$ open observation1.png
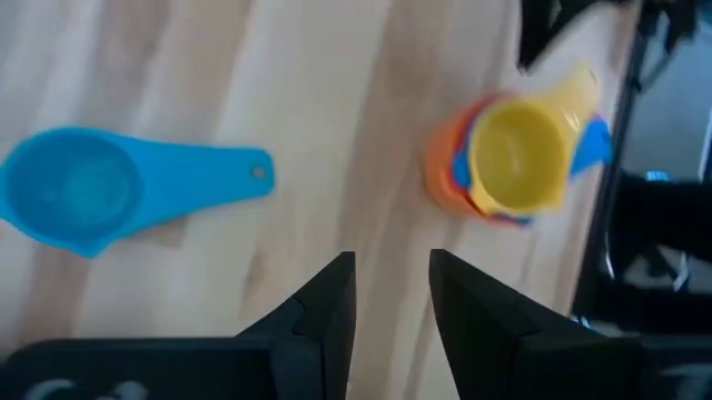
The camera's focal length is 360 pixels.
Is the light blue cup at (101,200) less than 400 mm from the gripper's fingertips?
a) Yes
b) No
a
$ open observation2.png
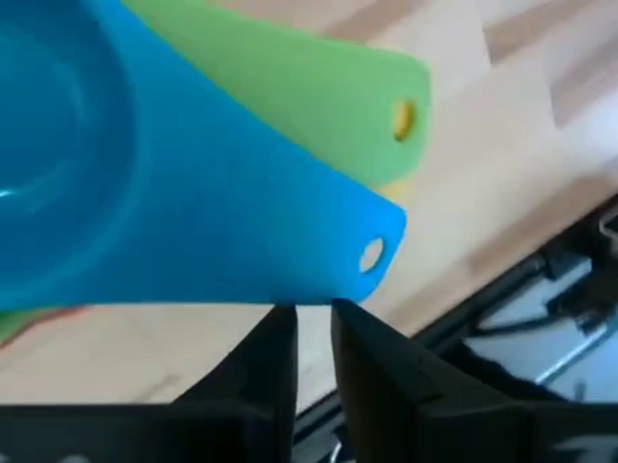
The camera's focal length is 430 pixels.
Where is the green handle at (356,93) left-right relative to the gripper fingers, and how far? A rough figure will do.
right: 11 mm
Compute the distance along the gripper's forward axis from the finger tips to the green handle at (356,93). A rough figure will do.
18 mm
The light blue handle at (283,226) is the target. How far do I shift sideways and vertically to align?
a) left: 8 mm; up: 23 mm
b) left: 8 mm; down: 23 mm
a
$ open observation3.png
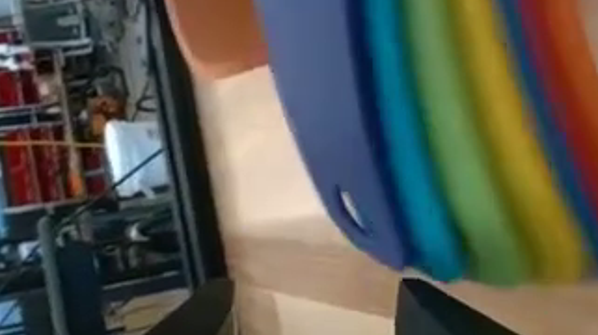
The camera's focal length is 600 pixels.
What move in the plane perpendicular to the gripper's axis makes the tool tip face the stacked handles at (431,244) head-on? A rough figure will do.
right: 16 mm; up: 17 mm
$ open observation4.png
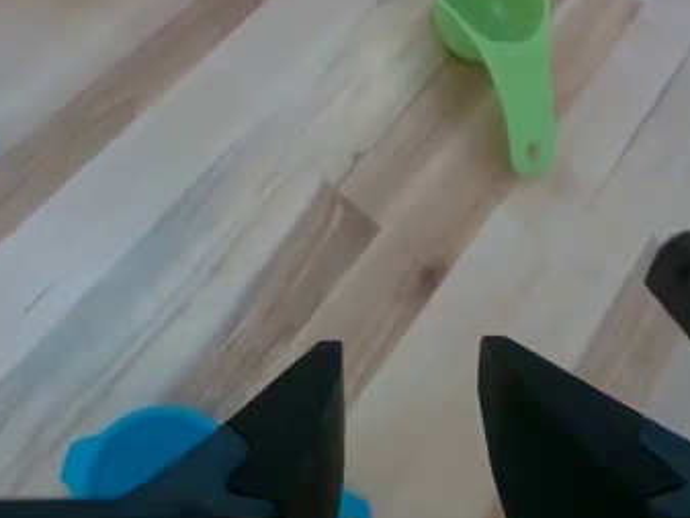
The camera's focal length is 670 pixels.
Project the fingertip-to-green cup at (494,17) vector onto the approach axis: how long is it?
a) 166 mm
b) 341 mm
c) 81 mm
b
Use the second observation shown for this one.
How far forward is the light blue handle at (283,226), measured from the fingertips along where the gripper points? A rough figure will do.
6 mm
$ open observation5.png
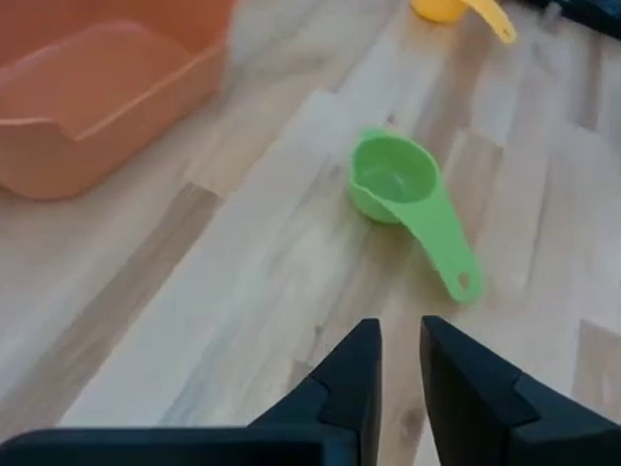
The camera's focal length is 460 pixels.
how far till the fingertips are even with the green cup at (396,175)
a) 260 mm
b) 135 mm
a
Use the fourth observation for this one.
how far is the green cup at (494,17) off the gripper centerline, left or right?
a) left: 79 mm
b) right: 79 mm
b
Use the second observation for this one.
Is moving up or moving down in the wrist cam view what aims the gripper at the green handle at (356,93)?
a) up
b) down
a
